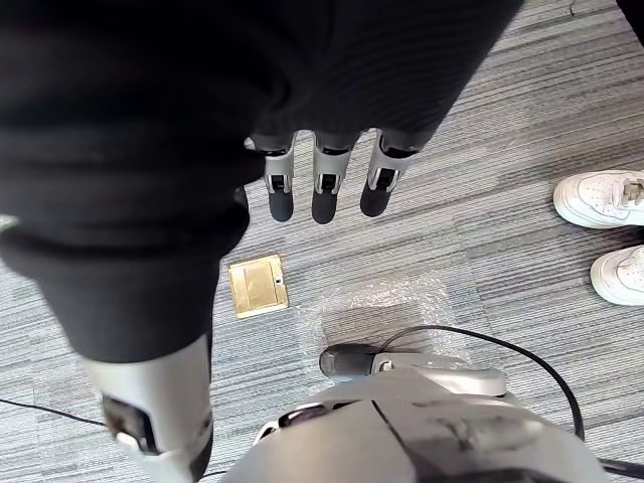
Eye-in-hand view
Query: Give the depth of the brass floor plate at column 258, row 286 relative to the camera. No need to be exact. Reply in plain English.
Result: Close to 24 inches.
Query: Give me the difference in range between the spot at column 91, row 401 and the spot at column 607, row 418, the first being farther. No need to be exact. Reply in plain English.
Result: 5 inches, approximately.
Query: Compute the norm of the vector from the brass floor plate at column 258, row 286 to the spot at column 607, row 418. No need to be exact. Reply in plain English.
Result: The distance is about 26 inches.
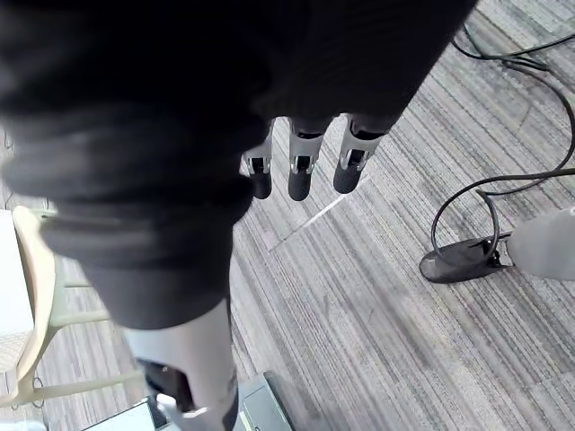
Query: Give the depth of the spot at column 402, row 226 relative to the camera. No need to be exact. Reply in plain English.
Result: Close to 22 inches.
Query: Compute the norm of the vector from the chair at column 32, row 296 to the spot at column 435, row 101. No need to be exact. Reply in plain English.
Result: The distance is about 35 inches.
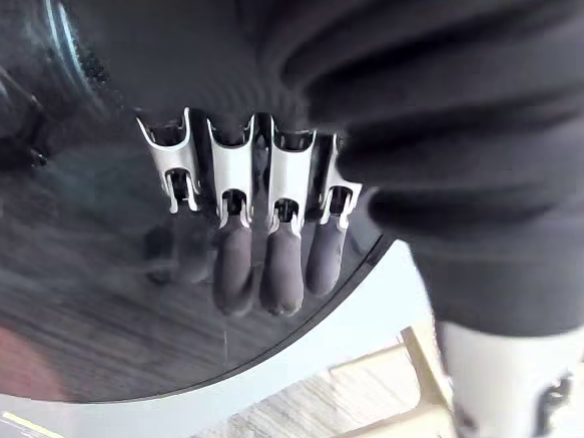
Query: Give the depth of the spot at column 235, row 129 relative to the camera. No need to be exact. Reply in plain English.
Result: Close to 3 inches.
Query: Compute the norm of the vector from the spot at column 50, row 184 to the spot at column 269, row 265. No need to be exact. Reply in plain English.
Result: The distance is about 3 inches.
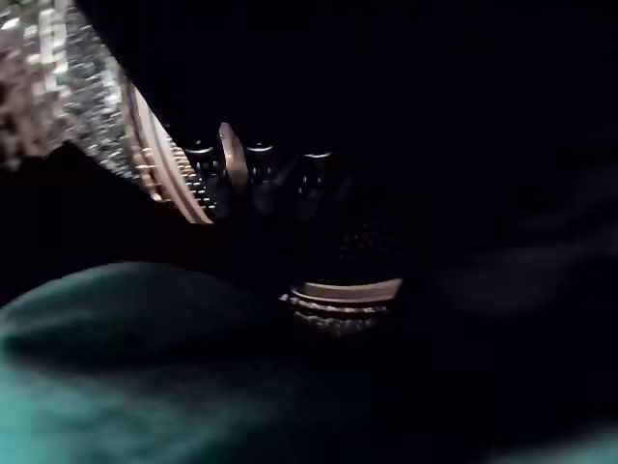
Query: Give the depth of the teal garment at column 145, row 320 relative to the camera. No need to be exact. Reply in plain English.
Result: Close to 2 inches.
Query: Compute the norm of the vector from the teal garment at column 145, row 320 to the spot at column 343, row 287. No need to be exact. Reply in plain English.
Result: The distance is about 2 inches.
